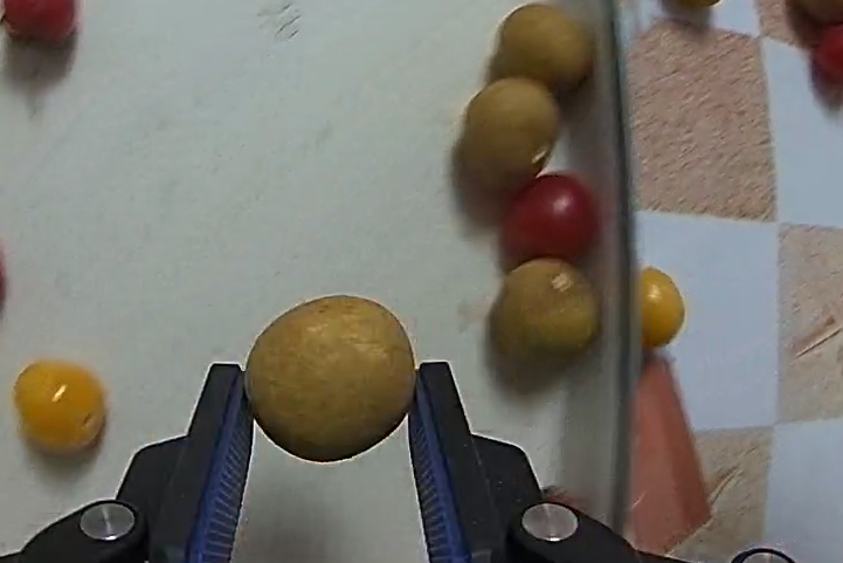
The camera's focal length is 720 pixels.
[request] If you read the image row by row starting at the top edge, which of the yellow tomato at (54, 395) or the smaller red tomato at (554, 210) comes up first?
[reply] the smaller red tomato
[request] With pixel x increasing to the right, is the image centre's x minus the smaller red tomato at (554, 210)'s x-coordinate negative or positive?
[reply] negative
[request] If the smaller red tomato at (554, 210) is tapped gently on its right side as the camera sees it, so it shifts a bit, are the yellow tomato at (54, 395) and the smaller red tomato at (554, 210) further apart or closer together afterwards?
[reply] closer together
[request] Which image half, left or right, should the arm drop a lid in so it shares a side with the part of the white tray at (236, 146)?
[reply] left
